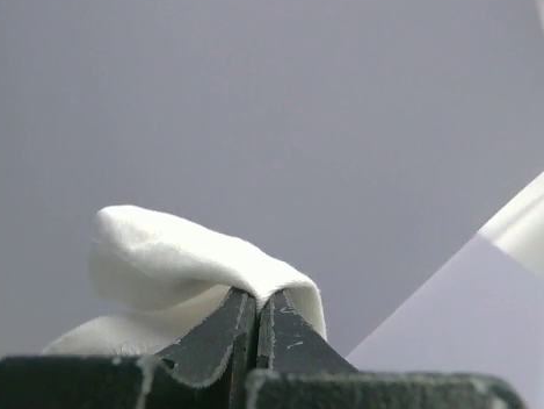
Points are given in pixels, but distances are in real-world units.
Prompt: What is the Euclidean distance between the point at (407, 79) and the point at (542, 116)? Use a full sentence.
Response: distance from the point at (407, 79) to the point at (542, 116) is roughly 15.2 inches

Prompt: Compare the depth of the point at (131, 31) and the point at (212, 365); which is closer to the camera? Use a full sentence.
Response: The nearer to the camera, of the point at (131, 31) and the point at (212, 365), is the point at (212, 365).

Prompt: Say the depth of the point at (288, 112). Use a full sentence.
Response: Relative to the camera, the point at (288, 112) sits at a depth of 31.0 inches.

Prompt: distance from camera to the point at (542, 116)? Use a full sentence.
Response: The point at (542, 116) has a depth from the camera of 39.3 inches.

